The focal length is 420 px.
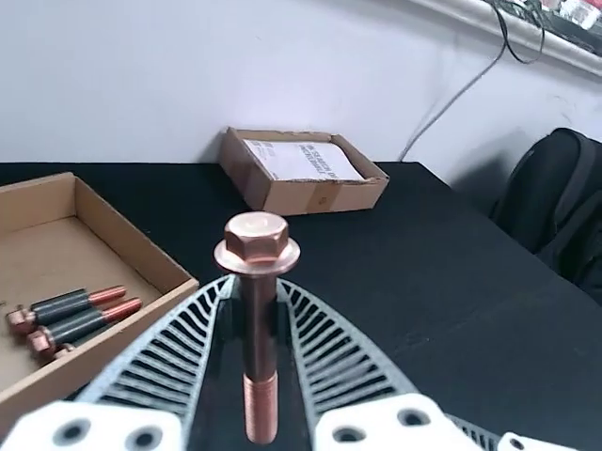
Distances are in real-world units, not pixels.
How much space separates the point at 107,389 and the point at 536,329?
520 millimetres

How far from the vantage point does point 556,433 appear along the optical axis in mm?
360

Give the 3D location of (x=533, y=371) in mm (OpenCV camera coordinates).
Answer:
(230, 146, 424)

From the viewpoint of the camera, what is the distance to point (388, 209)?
0.662 metres

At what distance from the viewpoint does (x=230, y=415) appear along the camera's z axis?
0.299 m

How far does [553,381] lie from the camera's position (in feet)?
1.370

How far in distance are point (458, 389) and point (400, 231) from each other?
270 millimetres

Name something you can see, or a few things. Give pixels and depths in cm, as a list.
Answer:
- bolt [257,249]: 10.9 cm

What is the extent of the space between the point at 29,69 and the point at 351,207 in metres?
0.419

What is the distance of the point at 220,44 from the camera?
0.526 m

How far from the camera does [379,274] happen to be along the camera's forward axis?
1.636 feet

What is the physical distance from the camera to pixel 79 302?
34.4 cm

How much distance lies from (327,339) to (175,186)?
480 millimetres

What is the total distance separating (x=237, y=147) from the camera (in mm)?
573

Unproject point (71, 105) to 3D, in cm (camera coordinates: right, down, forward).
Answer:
(-26.0, -13.5, 48.1)

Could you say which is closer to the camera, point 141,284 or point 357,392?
point 357,392

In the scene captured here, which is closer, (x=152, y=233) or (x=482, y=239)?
(x=152, y=233)
